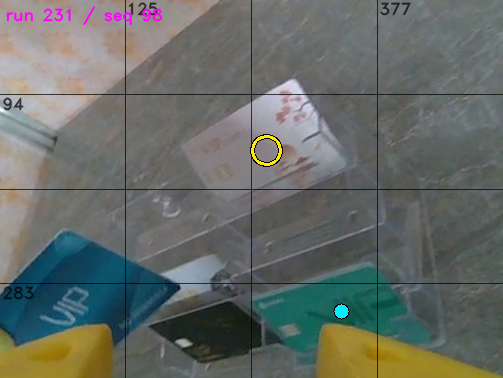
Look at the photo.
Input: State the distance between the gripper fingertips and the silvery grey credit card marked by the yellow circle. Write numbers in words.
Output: twenty-two centimetres
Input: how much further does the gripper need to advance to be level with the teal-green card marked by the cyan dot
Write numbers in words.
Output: sixteen centimetres
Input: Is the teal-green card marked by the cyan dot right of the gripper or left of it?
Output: right
